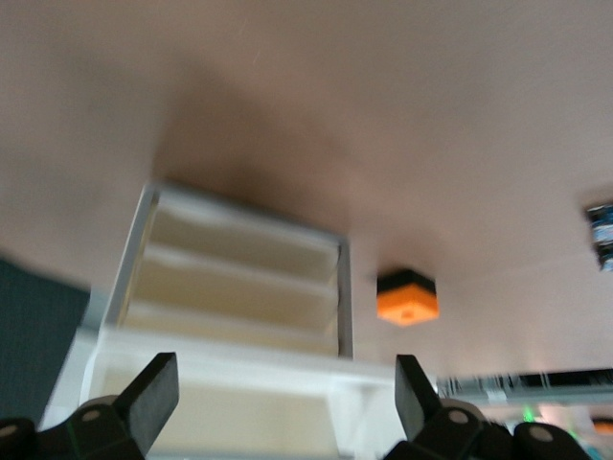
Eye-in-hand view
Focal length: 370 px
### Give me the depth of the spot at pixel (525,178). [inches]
about 16.0 in

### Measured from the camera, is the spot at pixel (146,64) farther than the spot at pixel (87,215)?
no

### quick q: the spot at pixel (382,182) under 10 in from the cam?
no

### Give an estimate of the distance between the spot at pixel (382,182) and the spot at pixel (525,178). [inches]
about 6.1 in

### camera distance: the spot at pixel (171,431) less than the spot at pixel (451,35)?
no

